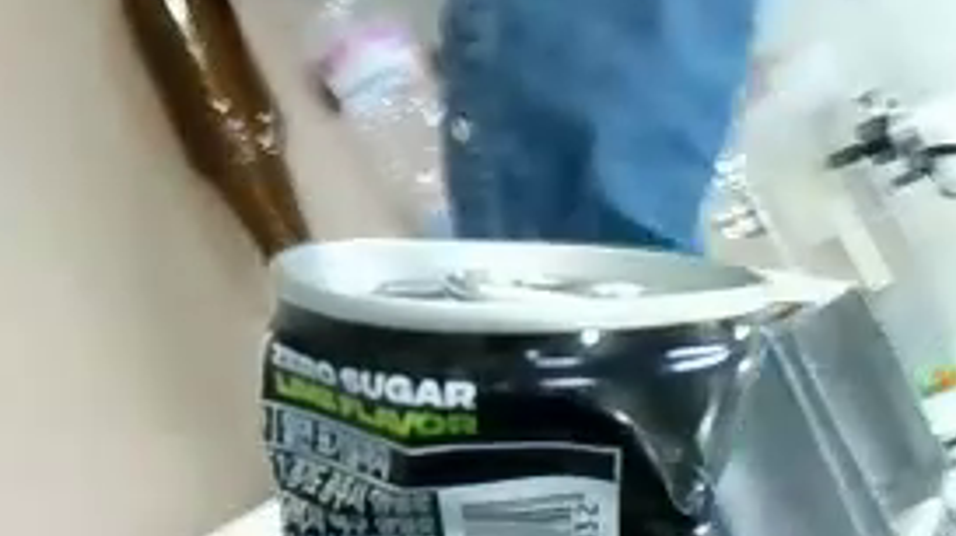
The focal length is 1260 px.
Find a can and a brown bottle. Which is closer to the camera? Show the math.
Can: pixel (492, 411), depth ≈ 10.8 cm
Brown bottle: pixel (187, 33), depth ≈ 66.9 cm
Depths: 10.8 < 66.9
Closer to the camera: can
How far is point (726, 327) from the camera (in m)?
0.109
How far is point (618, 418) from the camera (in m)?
0.108
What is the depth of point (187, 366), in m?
0.603
